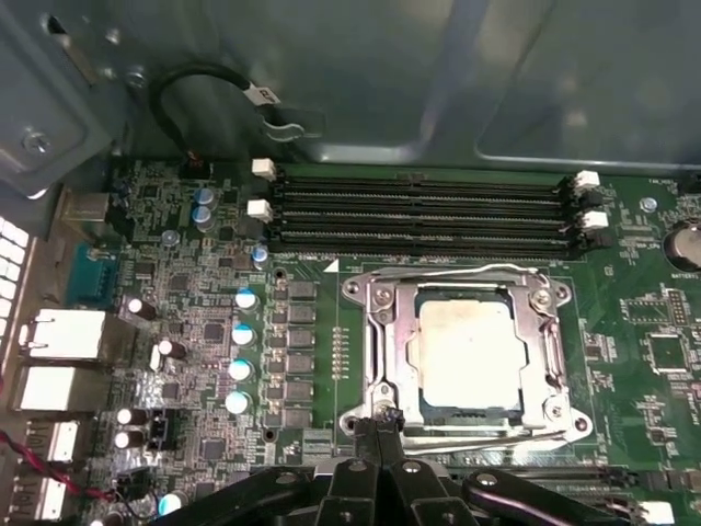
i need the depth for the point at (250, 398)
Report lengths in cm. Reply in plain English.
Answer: The camera is 17.5 cm from the point at (250, 398).
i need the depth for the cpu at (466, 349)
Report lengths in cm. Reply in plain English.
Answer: The camera is 17.9 cm from the cpu at (466, 349).
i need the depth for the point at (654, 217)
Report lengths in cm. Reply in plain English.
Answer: The camera is 21.4 cm from the point at (654, 217).
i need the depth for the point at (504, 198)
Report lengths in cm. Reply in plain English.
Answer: The camera is 20.9 cm from the point at (504, 198).
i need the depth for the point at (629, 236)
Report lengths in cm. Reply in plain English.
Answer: The camera is 20.9 cm from the point at (629, 236).
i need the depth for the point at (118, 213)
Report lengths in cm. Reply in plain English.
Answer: The camera is 18.3 cm from the point at (118, 213).
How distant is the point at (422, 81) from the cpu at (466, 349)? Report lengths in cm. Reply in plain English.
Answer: I'd say 10.8 cm.
